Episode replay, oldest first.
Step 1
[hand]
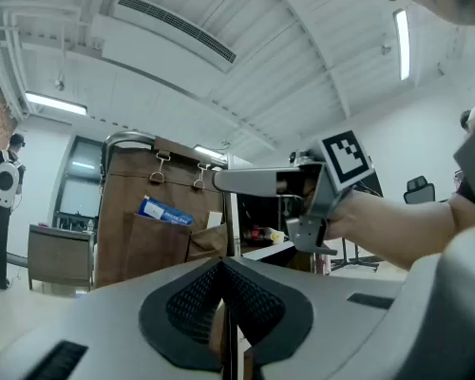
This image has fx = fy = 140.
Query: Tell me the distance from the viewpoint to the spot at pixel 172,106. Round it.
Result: Maybe 7 feet.
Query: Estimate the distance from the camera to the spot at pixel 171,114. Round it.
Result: Somewhere near 8 feet.
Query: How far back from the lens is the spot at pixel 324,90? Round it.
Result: The depth is 7 feet.
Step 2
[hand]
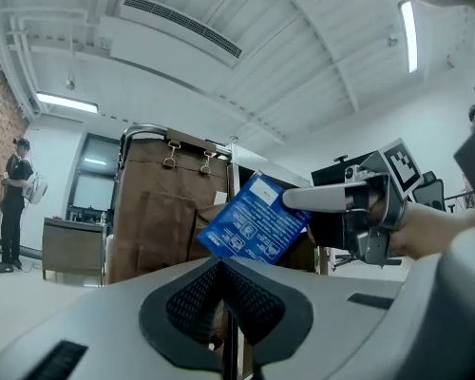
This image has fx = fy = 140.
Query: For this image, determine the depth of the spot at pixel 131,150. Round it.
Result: About 1 foot from the camera.
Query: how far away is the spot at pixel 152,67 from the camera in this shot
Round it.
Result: It's roughly 4 feet from the lens.
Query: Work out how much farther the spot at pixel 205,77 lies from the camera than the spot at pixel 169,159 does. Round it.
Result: By about 4 feet.
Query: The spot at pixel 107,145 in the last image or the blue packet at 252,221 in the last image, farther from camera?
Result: Farther: the spot at pixel 107,145 in the last image
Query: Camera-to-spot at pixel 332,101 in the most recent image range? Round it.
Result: Roughly 8 feet from the viewpoint.
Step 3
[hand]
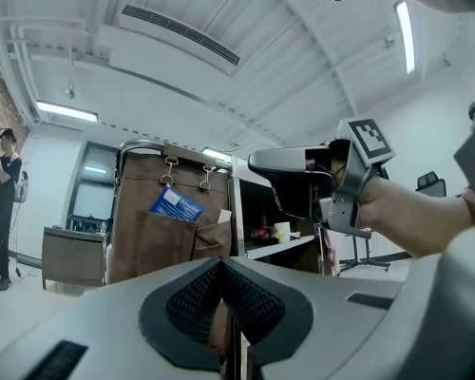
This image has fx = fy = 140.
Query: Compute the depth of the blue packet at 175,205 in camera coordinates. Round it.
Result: 1 foot or so.
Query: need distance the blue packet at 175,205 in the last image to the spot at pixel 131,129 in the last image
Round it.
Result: The distance is about 11 feet.
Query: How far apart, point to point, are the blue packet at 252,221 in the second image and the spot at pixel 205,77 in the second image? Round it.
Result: They're about 7 feet apart.
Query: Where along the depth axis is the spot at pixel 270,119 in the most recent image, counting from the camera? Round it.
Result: It's 9 feet away.
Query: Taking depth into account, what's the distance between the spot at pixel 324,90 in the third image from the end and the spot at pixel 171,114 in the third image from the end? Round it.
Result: That's roughly 9 feet.
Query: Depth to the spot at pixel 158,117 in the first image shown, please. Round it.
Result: Approximately 8 feet.
